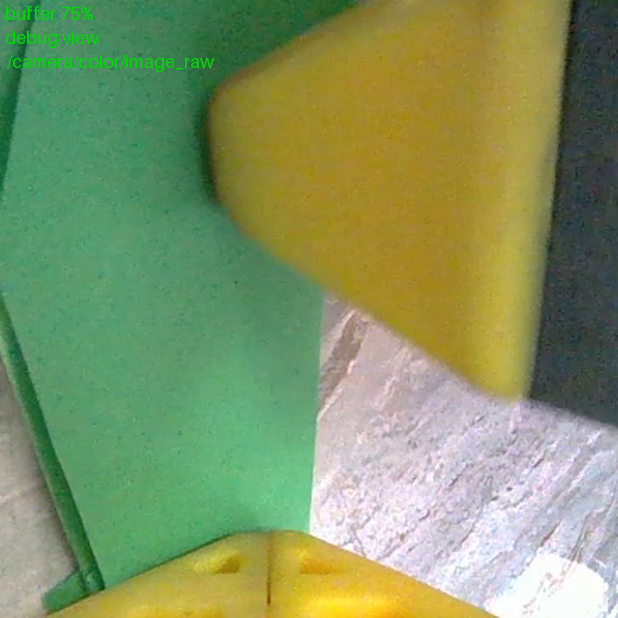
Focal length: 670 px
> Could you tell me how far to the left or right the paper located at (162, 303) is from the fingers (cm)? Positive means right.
-1.2
